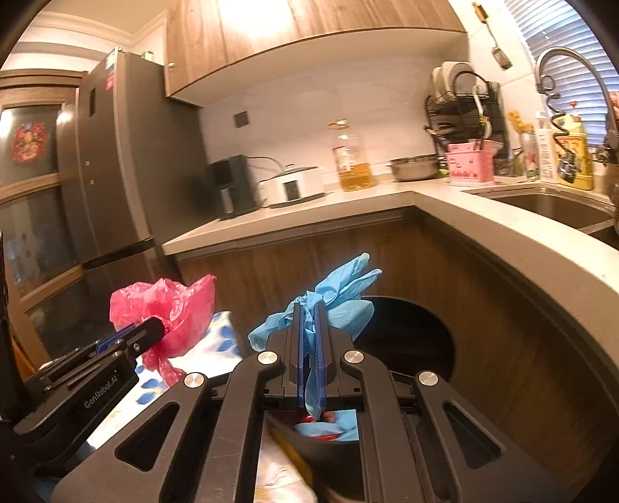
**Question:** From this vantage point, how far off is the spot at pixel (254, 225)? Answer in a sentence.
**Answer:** Along the camera's viewing axis, the spot at pixel (254, 225) is 0.805m out.

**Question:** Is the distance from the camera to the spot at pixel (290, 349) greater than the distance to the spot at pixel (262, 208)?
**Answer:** Nope

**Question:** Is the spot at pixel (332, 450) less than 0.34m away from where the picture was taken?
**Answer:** Yep

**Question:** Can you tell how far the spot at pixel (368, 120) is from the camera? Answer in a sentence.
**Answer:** From the lens, the spot at pixel (368, 120) is about 1.125m away.

